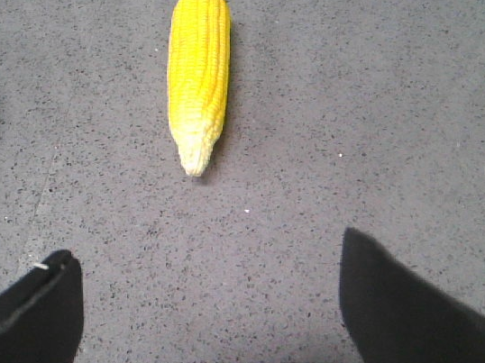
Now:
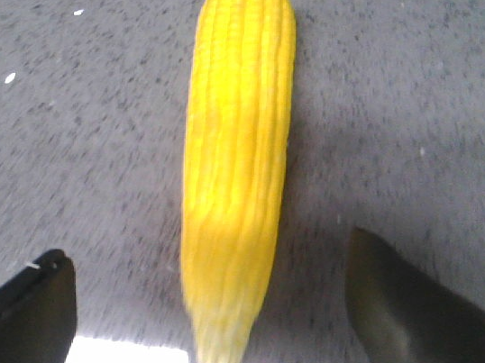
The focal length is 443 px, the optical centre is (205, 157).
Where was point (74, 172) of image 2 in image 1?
[98, 100]
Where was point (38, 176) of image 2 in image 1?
[75, 103]
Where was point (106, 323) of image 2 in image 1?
[119, 173]
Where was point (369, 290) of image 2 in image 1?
on the gripper
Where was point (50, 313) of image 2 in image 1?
on the gripper
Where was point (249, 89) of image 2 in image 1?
[202, 29]
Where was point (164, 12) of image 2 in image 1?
[153, 25]
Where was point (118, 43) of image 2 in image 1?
[125, 40]
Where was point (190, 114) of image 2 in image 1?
[170, 49]
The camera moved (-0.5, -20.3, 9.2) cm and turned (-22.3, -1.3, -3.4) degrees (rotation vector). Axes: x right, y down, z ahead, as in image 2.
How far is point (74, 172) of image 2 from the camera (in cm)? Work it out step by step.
In image 1: (98, 100)
Lens distortion: small
With the camera's turn undone = (98, 100) rotated by (22.3, 1.3, 3.4) degrees = (104, -101)
Parallax in y = -101 − 172 = -273 px
Pixels from centre = -101 − 157 = -258 px
Depth = (focal length × move down − pixels from centre × move ahead) / parallax = (443 × (-20.3) − (-258) × 9.2) / (-273) = (-8992.9 − (-2373.6)) / (-273) = -6619.3 / (-273) = 24.2 cm
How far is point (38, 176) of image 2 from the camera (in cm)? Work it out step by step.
In image 1: (75, 103)
Lens distortion: small
With the camera's turn undone = (75, 103) rotated by (22.3, 1.3, 3.4) degrees = (78, -99)
Parallax in y = -99 − 176 = -275 px
Pixels from centre = -99 − 157 = -256 px
Depth = (focal length × move down − pixels from centre × move ahead) / parallax = (443 × (-20.3) − (-256) × 9.2) / (-275) = (-8992.9 − (-2355.2)) / (-275) = -6637.7 / (-275) = 24.1 cm
